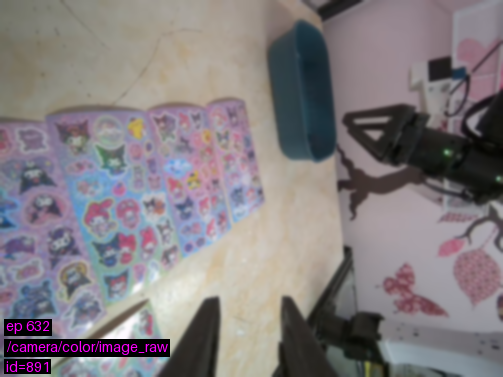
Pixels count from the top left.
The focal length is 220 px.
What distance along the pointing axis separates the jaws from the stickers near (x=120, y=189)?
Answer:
12.6 cm.
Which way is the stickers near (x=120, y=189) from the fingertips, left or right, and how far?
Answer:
12.1 cm left.
